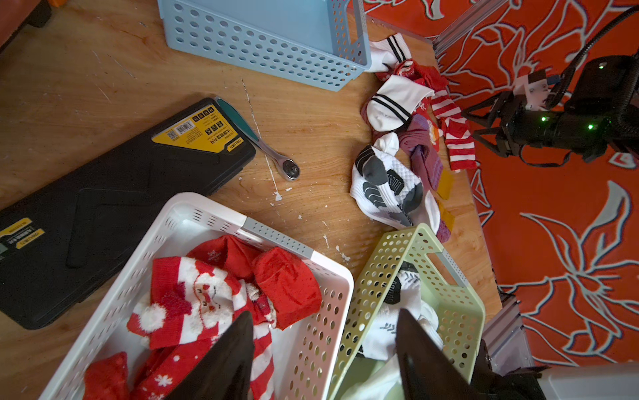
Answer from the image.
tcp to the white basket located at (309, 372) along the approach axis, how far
approximately 0.076 m
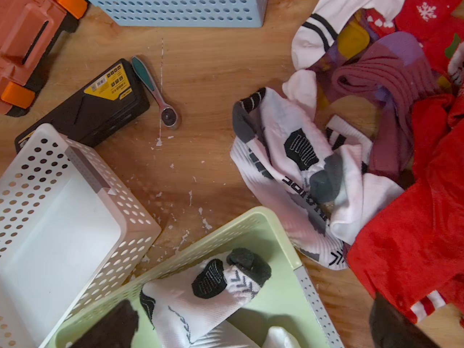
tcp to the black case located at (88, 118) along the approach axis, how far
approximately 0.326 m
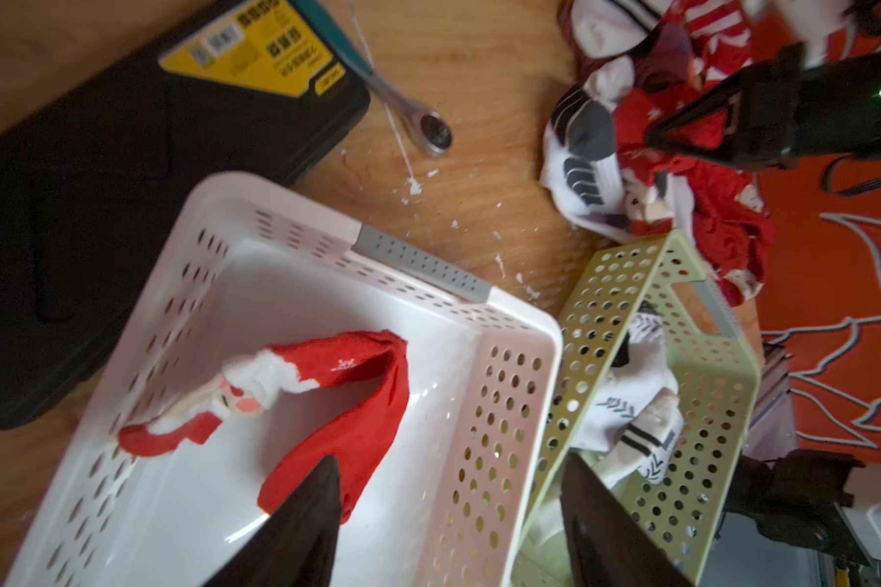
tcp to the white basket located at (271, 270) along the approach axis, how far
approximately 0.127 m
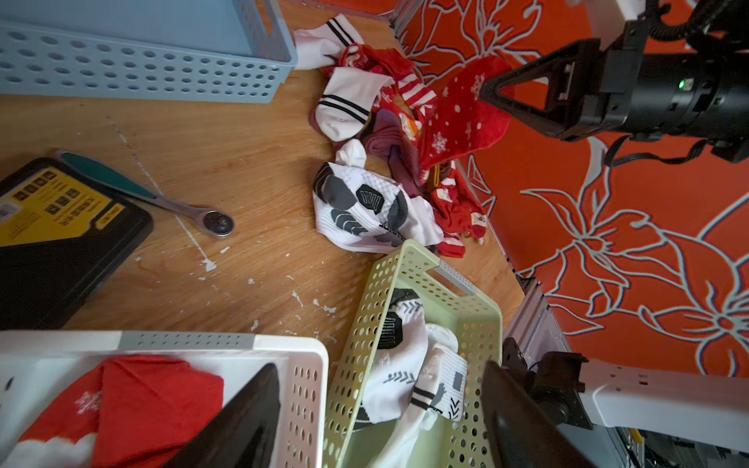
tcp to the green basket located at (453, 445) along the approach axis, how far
approximately 0.126 m
